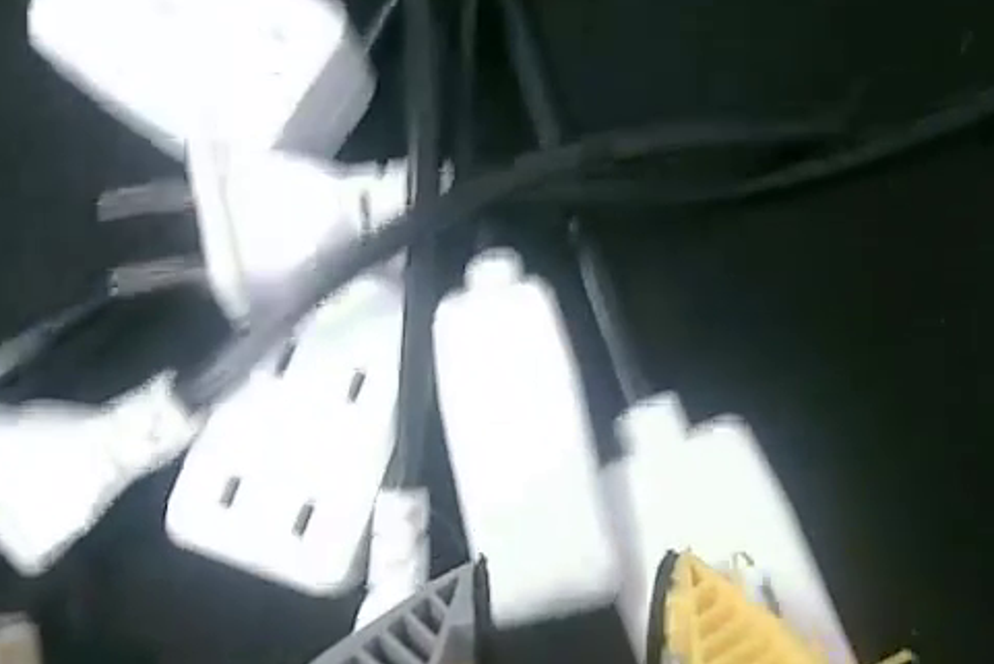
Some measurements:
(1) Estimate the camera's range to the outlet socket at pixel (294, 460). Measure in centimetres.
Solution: 15.5
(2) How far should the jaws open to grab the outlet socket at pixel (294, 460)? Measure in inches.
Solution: 1.2
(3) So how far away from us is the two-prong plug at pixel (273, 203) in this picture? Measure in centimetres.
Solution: 15.2
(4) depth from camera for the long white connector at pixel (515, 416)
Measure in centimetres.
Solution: 15.0
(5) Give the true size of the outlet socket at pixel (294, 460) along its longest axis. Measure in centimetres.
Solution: 4.7
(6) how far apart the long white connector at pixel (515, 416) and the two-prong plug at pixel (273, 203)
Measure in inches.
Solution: 2.0
